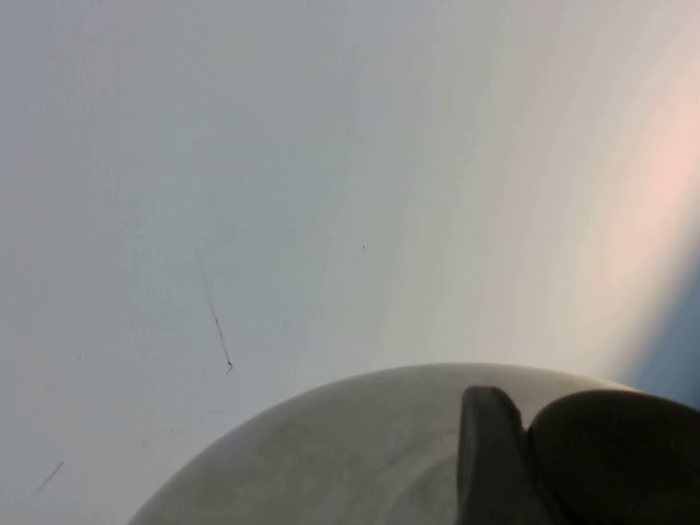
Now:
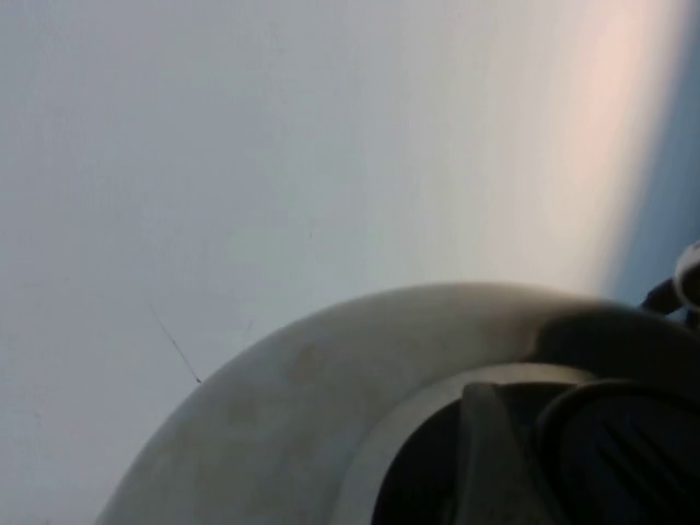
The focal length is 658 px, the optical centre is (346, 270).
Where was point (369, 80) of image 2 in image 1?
[467, 134]
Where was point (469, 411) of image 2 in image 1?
on the gripper
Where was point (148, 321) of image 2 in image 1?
[218, 314]
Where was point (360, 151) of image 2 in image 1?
[444, 198]
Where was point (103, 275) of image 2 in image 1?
[190, 262]
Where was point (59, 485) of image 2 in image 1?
[101, 452]
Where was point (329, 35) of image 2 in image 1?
[440, 86]
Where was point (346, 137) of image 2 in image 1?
[434, 182]
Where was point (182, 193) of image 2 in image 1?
[277, 202]
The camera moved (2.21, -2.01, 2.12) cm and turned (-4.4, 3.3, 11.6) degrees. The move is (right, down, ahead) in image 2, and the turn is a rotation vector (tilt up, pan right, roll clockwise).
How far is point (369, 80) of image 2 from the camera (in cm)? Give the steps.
Same point in image 1: (467, 134)
Lens distortion: small
Without the rotation = (467, 134) rotated by (4.4, -3.3, -11.6) degrees = (395, 64)
Parallax in x = 395 - 369 = 26 px
Pixels from centre = 395 - 346 = 49 px
Depth = (focal length * move right - pixels from centre * move ahead) / parallax = (658 * 2.21 - 49 * 2.12) / 26 = (1454.18 - 103.88) / 26 = 1350.3 / 26 = 51.9 cm
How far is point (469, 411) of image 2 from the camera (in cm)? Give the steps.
Same point in image 1: it moves with the camera, so can't triangulate
Depth ≈ 10.4 cm
